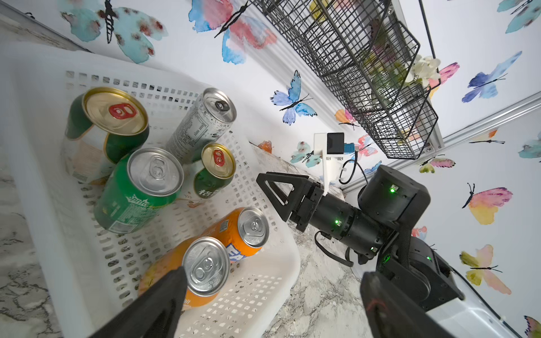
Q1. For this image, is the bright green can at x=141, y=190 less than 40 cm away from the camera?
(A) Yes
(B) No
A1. (A) Yes

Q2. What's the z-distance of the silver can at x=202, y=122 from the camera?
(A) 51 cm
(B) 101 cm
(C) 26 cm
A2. (C) 26 cm

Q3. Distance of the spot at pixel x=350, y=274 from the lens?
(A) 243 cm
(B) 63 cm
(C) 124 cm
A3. (B) 63 cm

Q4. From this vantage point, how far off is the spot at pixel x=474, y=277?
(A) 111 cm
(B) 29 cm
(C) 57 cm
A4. (C) 57 cm

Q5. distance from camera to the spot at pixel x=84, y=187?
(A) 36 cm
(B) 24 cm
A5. (B) 24 cm

